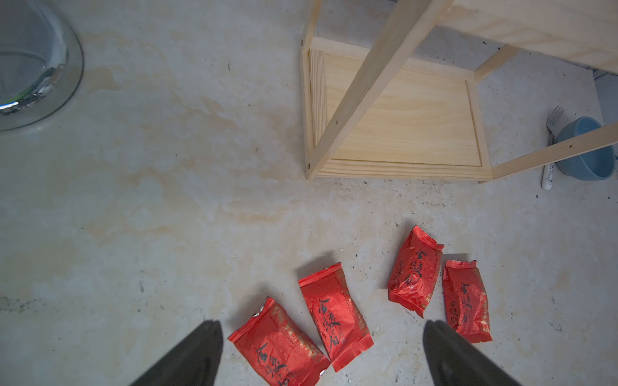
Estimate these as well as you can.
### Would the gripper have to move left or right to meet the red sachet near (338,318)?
Right.

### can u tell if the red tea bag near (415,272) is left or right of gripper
Right.

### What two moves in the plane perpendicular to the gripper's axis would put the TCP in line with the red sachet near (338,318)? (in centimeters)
Right by 2.4 centimeters / down by 12.8 centimeters.

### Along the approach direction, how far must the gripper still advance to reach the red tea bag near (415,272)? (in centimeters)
Approx. 14.1 centimeters.

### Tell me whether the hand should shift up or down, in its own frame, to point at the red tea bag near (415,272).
Down.

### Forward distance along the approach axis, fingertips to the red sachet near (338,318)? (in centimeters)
Approx. 10.0 centimeters.

